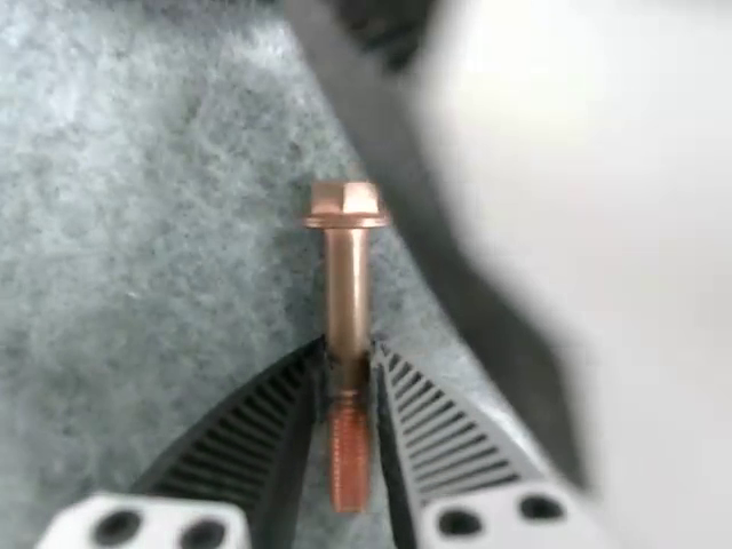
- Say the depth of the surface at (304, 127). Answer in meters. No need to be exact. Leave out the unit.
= 0.11
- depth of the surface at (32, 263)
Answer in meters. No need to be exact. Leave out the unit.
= 0.11
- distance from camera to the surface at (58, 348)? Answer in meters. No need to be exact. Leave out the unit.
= 0.12
